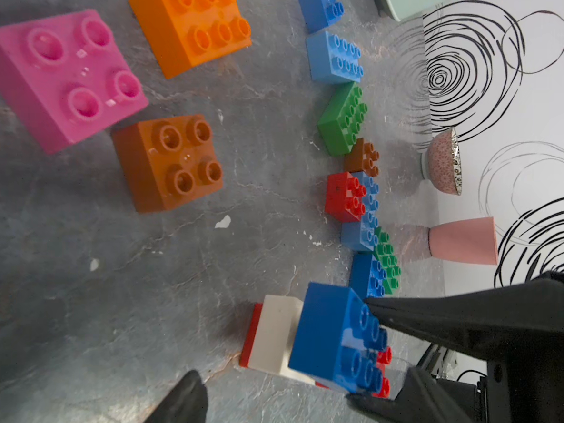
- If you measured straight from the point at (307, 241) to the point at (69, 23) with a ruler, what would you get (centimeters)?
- 17.7 cm
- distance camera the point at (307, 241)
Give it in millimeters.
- 237 mm
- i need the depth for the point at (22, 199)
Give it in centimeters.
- 10.4 cm
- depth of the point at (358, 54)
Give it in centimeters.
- 28.7 cm
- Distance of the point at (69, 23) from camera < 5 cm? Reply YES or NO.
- NO
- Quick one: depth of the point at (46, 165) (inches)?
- 4.3 in
